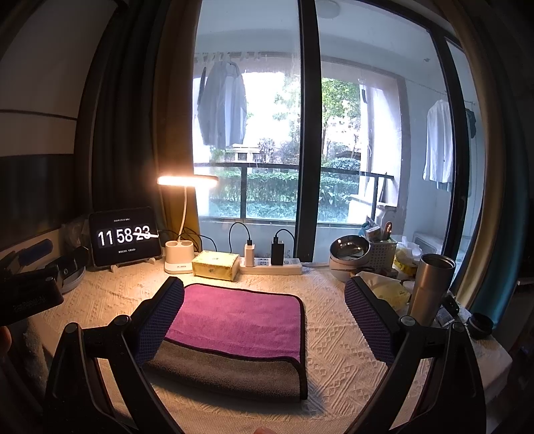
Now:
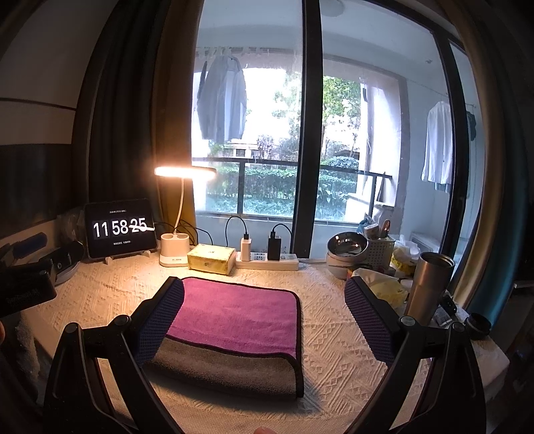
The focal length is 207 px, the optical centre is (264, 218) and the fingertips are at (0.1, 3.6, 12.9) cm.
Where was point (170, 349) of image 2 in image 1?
[177, 355]
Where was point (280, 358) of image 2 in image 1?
[284, 362]
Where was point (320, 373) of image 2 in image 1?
[324, 375]
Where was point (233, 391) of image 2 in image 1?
[239, 394]
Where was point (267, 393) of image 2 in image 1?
[272, 396]
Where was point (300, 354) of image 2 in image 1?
[304, 357]
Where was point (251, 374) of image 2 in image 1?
[256, 377]
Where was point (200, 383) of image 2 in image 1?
[207, 387]
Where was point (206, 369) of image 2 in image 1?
[213, 373]
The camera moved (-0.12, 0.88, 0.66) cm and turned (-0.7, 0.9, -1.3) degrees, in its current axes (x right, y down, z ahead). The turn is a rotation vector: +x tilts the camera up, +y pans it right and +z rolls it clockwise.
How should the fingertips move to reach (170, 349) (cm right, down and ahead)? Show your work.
Match in image 1: (177, 355)
Lens distortion: too large to triangulate
Estimated depth: about 25.2 cm
Right of the camera: about -14.7 cm
Down from the camera: about 20.5 cm
From the fingertips = (right, down, depth) - fingertips = (-14.7, 20.5, 25.2) - (0.1, 3.6, 12.9) = (-14.8, 16.9, 12.3) cm
Between the fingers? no
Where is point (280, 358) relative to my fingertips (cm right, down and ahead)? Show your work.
Match in image 1: (284, 362)
Lens distortion: too large to triangulate
Estimated depth: about 25.7 cm
Right of the camera: about 2.4 cm
Down from the camera: about 20.9 cm
From the fingertips = (right, down, depth) - fingertips = (2.4, 20.9, 25.7) - (0.1, 3.6, 12.9) = (2.3, 17.3, 12.8) cm
Between the fingers? no
